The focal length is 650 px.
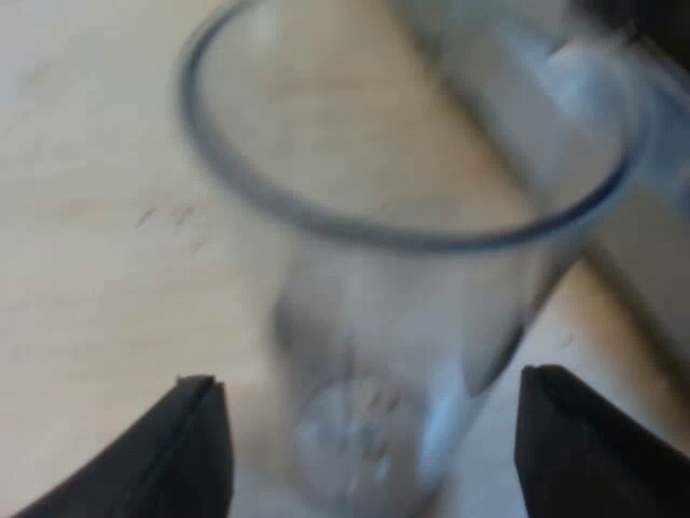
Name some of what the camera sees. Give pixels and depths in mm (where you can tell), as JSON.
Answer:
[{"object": "clear measuring glass", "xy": [410, 324]}, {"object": "wooden table", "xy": [96, 270], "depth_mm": 198}]

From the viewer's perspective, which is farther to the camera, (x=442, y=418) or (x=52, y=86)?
(x=52, y=86)

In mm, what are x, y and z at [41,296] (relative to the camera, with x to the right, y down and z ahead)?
(-91, 6, 191)

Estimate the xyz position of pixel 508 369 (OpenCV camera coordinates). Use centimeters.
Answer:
(4.3, 2.6, 18.3)

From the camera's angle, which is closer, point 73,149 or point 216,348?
point 216,348

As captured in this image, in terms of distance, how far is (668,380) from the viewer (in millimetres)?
181

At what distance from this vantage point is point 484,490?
163 millimetres

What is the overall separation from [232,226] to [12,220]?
6.8 cm

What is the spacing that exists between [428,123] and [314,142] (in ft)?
0.15

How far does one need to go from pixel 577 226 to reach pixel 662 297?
38 mm

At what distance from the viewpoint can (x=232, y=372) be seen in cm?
17.9

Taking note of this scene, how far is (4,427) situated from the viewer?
16.7cm

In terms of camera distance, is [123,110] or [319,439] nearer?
[319,439]

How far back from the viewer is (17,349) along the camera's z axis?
7.12 inches

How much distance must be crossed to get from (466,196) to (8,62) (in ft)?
0.60

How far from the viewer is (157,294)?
0.19 m

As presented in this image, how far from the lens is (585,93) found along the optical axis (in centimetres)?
17.9

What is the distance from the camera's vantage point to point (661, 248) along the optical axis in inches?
6.43
